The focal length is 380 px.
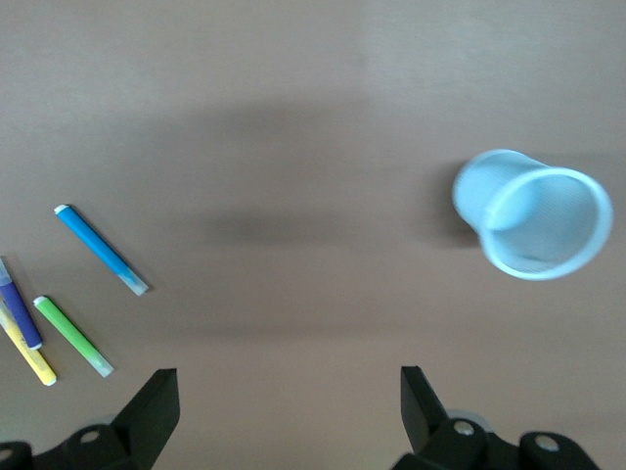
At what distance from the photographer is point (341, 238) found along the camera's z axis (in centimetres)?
40.7

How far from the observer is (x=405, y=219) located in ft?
1.287

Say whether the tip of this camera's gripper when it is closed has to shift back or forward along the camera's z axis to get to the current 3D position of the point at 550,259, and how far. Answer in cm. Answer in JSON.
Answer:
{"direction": "forward", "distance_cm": 14.5}

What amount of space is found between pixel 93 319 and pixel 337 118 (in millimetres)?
395

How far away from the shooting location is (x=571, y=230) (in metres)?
0.308

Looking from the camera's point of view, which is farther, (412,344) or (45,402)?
(45,402)

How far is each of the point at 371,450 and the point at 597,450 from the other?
28.5 centimetres

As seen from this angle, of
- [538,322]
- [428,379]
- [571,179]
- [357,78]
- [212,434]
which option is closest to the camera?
[571,179]

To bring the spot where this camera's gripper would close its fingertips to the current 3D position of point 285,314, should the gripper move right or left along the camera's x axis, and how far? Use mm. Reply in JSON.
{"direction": "left", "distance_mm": 25}

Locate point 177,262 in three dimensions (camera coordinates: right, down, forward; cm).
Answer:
(-16.0, 3.1, 43.9)

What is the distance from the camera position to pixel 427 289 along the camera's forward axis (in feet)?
1.374

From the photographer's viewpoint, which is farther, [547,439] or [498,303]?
[498,303]

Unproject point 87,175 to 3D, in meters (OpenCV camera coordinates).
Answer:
(-0.249, -0.066, 0.410)

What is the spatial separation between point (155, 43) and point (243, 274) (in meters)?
0.250

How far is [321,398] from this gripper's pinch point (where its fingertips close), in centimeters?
36.2

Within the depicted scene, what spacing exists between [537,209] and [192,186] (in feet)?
1.143

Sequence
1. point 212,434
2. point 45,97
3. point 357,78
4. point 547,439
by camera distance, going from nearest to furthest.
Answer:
point 547,439
point 357,78
point 45,97
point 212,434

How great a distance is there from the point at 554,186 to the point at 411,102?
5.73 inches

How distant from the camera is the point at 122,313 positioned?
47.4 centimetres

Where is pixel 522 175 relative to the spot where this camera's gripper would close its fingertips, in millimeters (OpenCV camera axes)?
(162, -104, 110)

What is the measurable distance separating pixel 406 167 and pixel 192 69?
227 mm

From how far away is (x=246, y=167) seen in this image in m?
0.389

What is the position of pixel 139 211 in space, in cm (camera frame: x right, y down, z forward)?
(-19.6, -2.7, 42.0)

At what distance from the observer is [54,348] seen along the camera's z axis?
507mm

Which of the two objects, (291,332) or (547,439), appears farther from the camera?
(291,332)

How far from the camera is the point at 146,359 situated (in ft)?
1.635

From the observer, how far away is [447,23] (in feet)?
1.063
